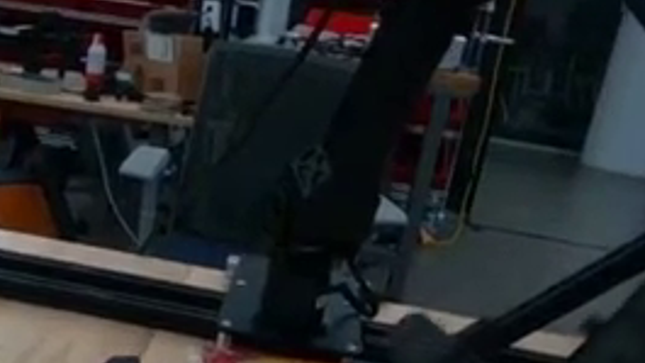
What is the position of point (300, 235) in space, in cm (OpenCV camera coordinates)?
(-2.0, 4.5, 65.8)

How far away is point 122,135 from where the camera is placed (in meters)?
2.907

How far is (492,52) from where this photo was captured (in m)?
3.748

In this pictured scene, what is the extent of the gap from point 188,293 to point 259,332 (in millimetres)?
111

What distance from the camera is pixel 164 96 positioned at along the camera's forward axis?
289.0 cm

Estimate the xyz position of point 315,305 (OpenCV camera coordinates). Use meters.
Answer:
(-0.008, 0.109, 0.693)

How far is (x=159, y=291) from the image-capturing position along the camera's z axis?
0.741m

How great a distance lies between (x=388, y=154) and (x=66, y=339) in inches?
11.97

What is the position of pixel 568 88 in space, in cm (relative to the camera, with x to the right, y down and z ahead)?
(140.1, -52.4, 500.2)

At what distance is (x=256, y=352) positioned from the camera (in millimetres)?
669

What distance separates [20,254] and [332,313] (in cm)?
32.0

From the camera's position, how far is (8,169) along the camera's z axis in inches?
107.56

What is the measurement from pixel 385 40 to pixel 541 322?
283 millimetres

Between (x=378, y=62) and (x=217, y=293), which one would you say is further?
(x=217, y=293)

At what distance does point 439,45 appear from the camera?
21.81 inches

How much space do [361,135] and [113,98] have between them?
2373 millimetres

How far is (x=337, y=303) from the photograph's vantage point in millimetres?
732

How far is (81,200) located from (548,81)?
3.076 metres

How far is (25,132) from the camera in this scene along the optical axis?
113.58 inches
